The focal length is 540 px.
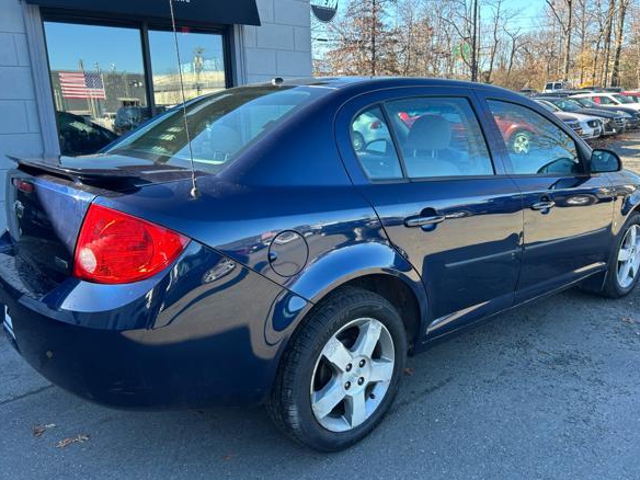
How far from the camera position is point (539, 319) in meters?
4.07

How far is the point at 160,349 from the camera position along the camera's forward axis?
1.95 m

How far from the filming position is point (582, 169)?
3776 mm

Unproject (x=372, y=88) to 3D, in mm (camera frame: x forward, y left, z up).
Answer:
(2708, -260, 757)

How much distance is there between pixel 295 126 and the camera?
2.38 meters

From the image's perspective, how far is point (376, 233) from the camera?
8.00 ft

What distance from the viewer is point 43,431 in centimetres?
272

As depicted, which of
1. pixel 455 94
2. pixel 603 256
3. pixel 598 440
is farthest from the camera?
pixel 603 256

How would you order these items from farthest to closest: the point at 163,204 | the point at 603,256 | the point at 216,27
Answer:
the point at 216,27 → the point at 603,256 → the point at 163,204

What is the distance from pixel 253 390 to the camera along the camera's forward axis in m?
2.20

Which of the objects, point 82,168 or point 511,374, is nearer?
point 82,168

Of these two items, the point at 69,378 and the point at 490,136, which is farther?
the point at 490,136

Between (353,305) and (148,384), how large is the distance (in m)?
0.90

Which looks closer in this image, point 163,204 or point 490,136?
point 163,204

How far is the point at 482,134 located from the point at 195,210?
189cm

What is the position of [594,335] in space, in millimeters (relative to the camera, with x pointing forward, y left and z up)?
(3792, -1938, -677)

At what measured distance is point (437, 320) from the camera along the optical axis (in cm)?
286

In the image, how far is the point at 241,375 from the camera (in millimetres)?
2136

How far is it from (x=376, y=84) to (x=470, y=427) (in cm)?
180

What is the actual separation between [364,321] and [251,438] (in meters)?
0.82

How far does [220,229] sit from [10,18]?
17.9ft

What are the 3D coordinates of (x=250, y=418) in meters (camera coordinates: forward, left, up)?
(2.82, 0.36, -0.93)

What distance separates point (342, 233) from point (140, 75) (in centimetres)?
592
